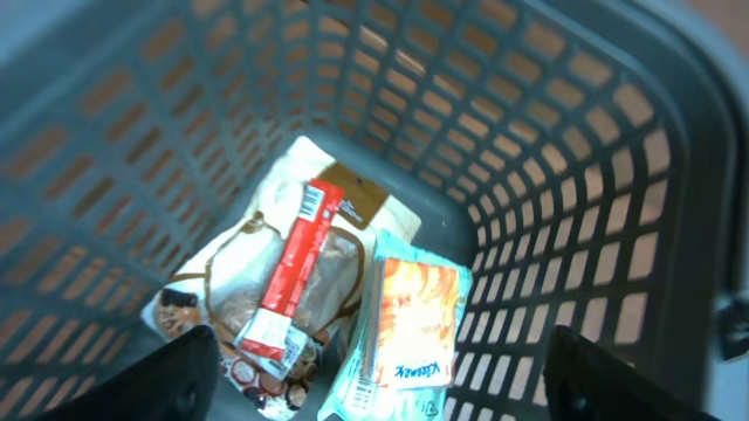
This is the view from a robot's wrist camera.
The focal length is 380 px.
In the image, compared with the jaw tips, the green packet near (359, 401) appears lower.
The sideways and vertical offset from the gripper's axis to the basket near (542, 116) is 12 centimeters to the right and 1 centimeter up.
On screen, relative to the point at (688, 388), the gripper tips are higher.
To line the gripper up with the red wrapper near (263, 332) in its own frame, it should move 9 centimeters to the left and 14 centimeters down.
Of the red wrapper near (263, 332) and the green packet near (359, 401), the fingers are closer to the green packet.
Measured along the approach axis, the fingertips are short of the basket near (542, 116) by 21 centimeters.
